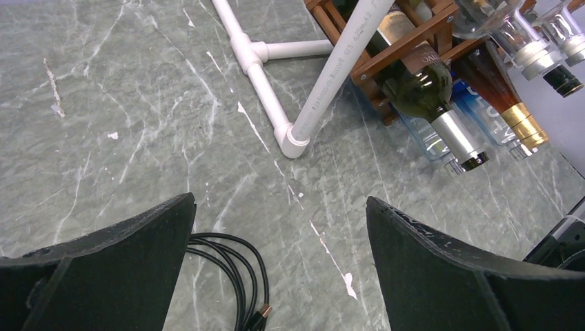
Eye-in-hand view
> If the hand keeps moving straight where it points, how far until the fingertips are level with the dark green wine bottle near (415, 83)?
21.0cm
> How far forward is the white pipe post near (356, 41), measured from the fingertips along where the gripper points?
16.9cm
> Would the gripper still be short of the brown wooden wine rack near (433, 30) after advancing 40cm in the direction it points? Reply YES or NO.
NO
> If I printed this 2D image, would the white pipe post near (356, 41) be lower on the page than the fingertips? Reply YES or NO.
NO
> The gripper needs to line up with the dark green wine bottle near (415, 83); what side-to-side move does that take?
right: 14.6cm
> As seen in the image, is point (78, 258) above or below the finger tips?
below
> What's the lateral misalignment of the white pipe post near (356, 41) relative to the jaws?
right: 6.1cm
